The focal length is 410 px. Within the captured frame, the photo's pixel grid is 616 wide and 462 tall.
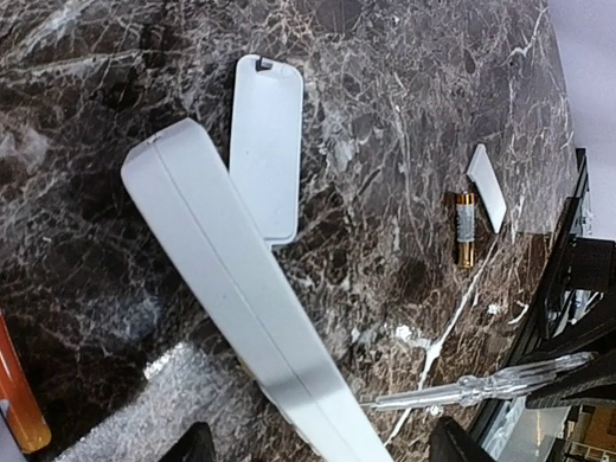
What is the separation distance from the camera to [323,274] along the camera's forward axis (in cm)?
15.4

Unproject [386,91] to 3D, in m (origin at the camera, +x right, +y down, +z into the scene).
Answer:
(0.035, -0.062, 0.171)

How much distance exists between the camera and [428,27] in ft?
0.629

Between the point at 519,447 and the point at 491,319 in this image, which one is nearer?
the point at 491,319

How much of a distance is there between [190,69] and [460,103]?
0.546ft

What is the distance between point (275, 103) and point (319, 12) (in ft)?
0.156

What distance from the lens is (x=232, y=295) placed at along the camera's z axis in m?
0.090

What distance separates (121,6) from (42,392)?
107mm

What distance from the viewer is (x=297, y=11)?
0.438ft

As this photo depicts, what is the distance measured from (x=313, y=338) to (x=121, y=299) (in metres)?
0.053

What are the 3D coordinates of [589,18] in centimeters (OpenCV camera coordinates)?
(36.2, -27.3, 38.6)

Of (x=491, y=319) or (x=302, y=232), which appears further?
(x=491, y=319)

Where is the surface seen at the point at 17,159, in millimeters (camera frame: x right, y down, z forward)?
(-71, -17, 80)

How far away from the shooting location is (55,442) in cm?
8.9

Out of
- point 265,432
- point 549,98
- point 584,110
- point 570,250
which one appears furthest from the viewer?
point 584,110

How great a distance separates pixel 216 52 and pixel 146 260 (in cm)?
6.5

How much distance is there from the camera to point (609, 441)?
2904mm

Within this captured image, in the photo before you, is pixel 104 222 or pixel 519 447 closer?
pixel 104 222

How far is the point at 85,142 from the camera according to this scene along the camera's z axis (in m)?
0.092

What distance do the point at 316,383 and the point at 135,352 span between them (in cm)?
5.2

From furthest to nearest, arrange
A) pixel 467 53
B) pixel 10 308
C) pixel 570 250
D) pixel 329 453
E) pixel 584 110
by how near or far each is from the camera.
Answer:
pixel 584 110 → pixel 570 250 → pixel 467 53 → pixel 329 453 → pixel 10 308

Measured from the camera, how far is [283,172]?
132 millimetres

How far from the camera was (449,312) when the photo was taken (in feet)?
0.747
